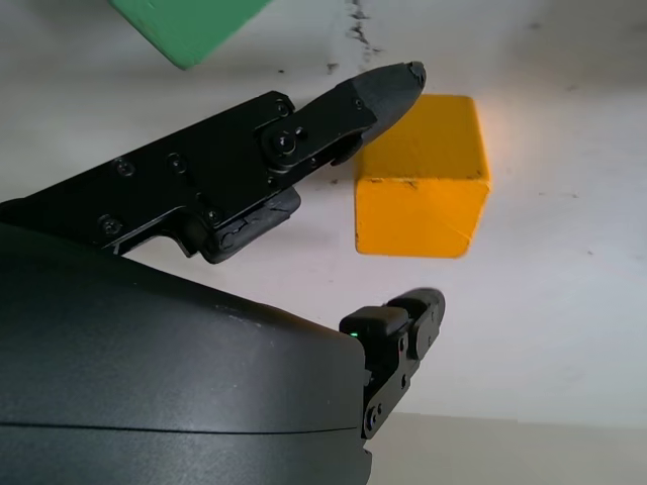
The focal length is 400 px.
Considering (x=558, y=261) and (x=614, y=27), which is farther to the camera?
(x=558, y=261)

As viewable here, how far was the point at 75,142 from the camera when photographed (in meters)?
0.200

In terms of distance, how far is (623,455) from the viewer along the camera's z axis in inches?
20.04

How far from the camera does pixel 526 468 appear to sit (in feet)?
1.759

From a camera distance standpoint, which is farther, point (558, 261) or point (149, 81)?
point (558, 261)

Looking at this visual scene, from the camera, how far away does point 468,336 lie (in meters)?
0.332

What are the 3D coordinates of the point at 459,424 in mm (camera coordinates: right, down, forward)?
(181, 257, 560)

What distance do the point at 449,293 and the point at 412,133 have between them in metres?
0.163

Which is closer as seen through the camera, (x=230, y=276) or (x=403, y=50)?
(x=403, y=50)

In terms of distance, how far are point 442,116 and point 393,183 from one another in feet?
0.131

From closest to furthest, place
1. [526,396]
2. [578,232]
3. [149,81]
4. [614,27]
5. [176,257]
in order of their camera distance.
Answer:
[614,27]
[149,81]
[578,232]
[176,257]
[526,396]

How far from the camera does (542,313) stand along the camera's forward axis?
291mm

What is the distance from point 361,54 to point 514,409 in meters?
0.487

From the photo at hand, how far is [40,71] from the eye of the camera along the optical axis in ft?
0.559

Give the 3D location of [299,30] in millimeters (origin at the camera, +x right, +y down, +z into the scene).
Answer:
(-12, -79, 146)

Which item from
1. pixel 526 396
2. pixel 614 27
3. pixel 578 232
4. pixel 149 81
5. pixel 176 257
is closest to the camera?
pixel 614 27

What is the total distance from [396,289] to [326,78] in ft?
0.534

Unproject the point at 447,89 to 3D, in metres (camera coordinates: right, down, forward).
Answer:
(0.047, -0.063, 0.161)

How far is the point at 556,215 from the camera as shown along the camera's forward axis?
0.687 ft

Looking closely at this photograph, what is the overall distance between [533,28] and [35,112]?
21.8cm

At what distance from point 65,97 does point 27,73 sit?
1.5 centimetres

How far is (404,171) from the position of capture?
0.134 meters

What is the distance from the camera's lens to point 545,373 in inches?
15.07
